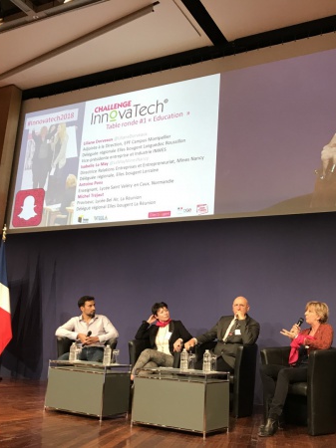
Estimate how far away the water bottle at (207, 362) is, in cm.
352.3
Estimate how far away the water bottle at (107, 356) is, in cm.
391.4
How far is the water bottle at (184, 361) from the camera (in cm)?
365.4
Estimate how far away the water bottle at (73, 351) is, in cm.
422.1
